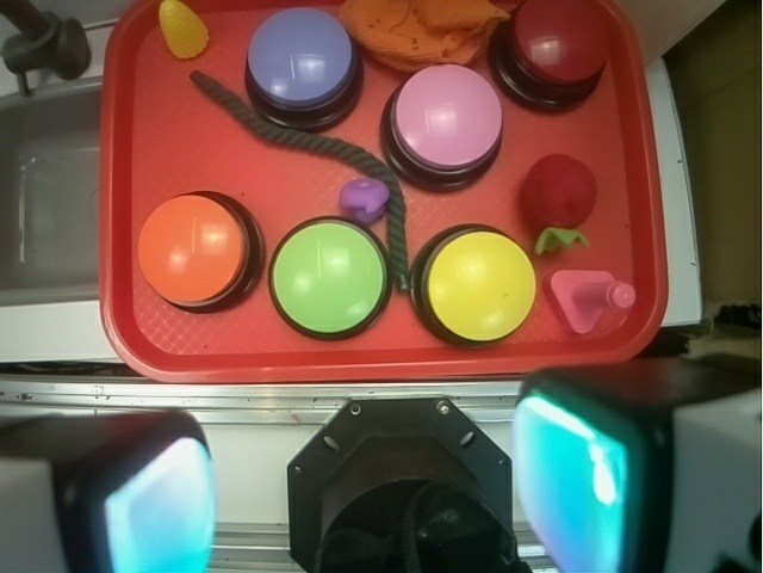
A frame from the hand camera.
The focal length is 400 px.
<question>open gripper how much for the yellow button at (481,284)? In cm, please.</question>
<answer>It's about 7.1 cm across.</answer>
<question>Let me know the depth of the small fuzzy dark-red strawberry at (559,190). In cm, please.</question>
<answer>It's about 24.4 cm away.</answer>
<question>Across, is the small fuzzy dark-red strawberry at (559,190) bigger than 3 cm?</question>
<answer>Yes.</answer>
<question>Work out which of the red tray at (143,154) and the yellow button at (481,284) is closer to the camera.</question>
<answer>The yellow button.</answer>
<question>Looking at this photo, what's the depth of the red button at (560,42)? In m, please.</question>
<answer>Its depth is about 0.253 m.</answer>
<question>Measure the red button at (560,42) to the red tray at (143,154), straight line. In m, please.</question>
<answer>Just about 0.311 m.</answer>
